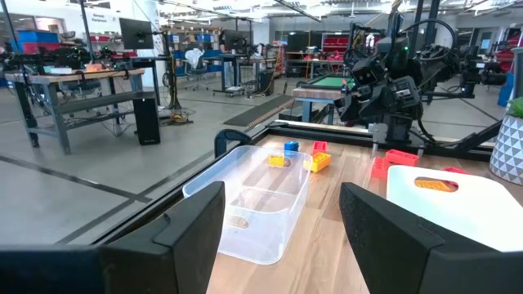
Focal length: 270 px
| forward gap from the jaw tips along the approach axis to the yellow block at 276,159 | 35 cm |
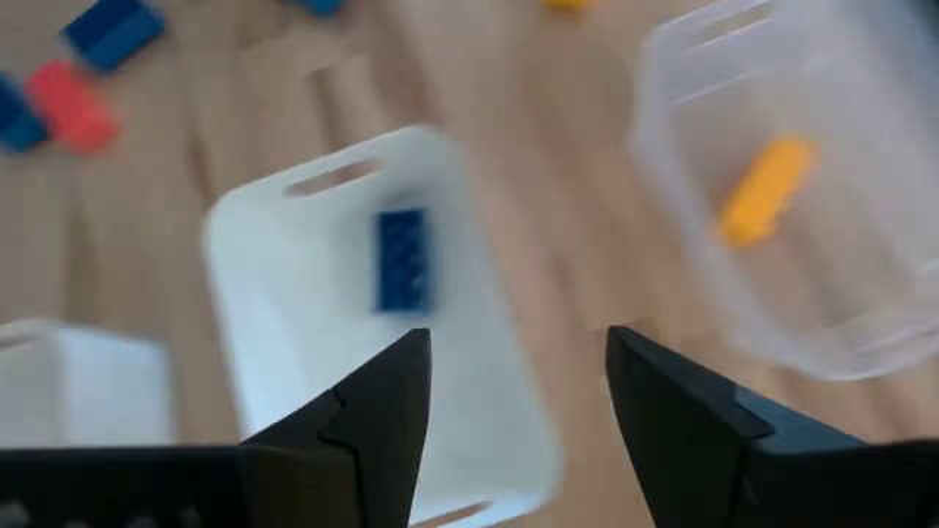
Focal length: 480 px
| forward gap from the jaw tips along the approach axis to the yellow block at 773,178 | 18 cm |
